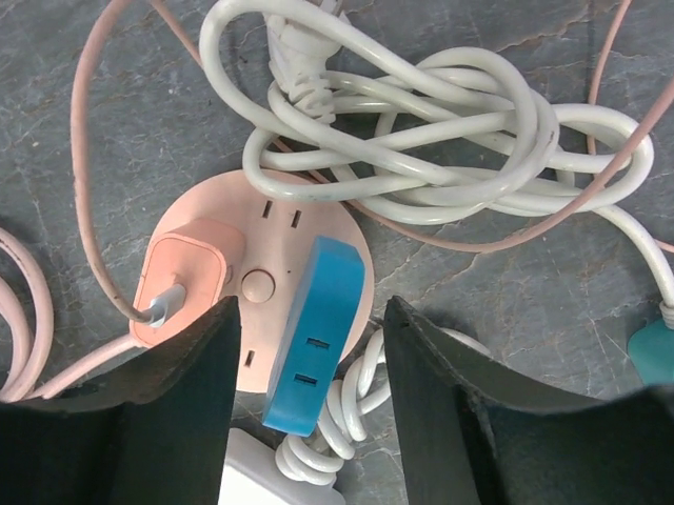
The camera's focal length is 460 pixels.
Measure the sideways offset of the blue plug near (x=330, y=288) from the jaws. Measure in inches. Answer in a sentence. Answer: That's 0.2 inches right.
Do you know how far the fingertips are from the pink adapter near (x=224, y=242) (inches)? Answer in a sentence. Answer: I'd put it at 1.6 inches.
